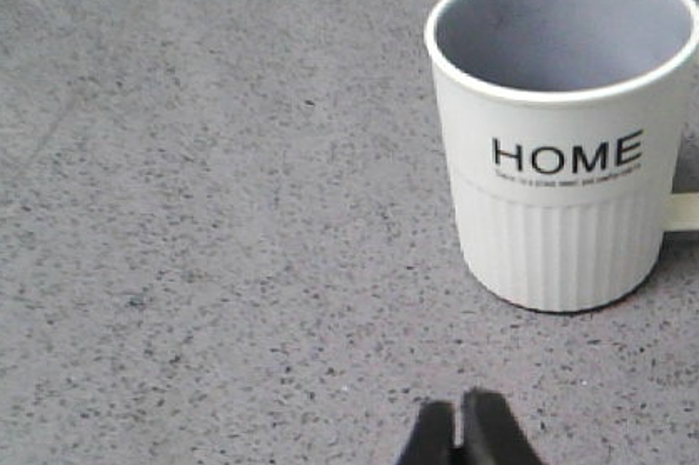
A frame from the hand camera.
Operator: Looking at the image, does the ribbed white HOME cup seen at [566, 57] sit to the right of the end effector? (yes/no)
Robot: yes
Operator: how far is the ribbed white HOME cup in front of gripper along the direction its pointing
Robot: 20.9 cm in the pointing direction.
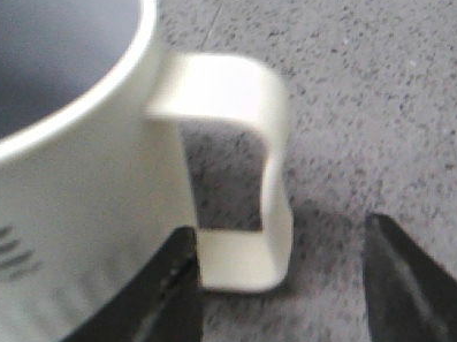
Operator: Looking at the image, does the ribbed white HOME cup sit to the right of the end effector? (yes/no)
Robot: no
Operator: how far is the ribbed white HOME cup in front of gripper along the direction its pointing
Robot: 3.9 cm in the pointing direction.
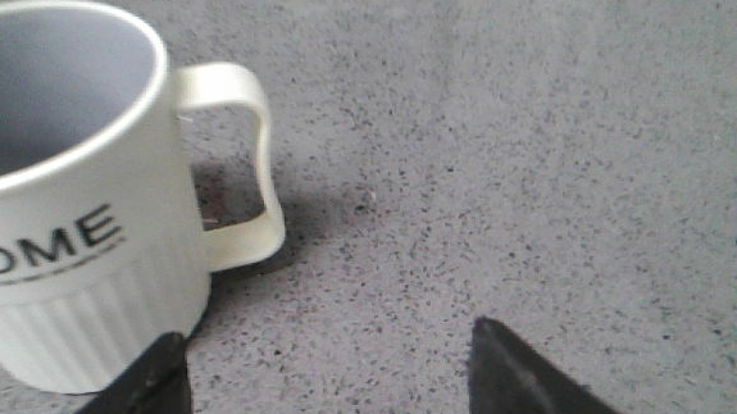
Operator: Looking at the image, does the ribbed white HOME cup sit to the right of the end effector? (yes/no)
Robot: no
Operator: how far is the ribbed white HOME cup in front of gripper along the direction its pointing
Robot: 4.0 cm in the pointing direction.
